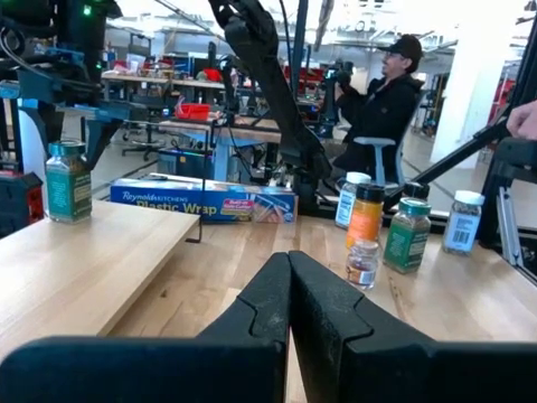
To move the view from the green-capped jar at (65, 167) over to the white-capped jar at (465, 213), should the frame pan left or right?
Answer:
right
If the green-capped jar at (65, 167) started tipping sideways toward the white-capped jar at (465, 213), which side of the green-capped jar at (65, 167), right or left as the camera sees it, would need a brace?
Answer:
right
